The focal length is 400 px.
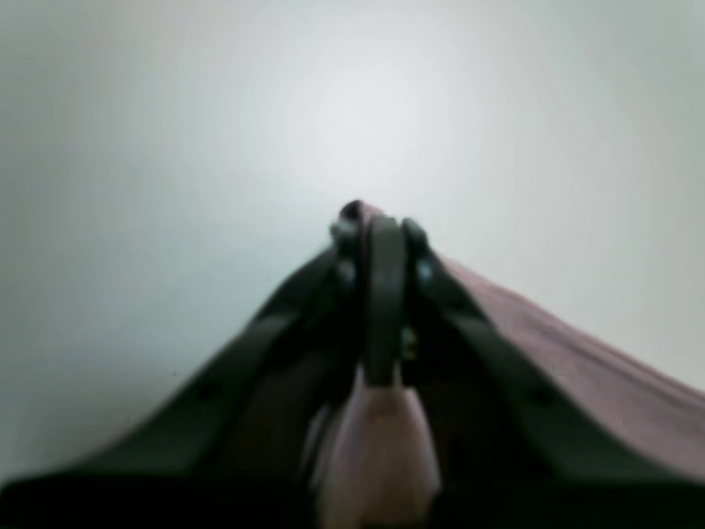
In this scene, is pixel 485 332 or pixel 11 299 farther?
pixel 11 299

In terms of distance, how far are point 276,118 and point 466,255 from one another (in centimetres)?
7.6

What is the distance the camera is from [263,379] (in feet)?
0.216

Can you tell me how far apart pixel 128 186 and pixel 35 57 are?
4.5 cm

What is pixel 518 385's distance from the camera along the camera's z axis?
0.206 feet

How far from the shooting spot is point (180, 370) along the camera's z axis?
4.83 inches

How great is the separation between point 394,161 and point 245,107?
0.163ft

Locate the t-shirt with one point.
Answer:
(629, 419)

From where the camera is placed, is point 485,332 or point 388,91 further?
point 388,91

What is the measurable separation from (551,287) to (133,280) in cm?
13.6

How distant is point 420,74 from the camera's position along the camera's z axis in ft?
0.435

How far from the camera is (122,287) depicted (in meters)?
0.121

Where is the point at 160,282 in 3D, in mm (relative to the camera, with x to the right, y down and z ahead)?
(-57, 5, 123)

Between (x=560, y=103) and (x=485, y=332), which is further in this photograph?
(x=560, y=103)

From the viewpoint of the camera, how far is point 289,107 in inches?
5.03

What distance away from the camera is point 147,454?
0.168ft

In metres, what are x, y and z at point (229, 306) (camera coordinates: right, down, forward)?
(-0.038, 0.013, 0.125)

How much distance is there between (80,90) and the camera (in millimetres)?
121
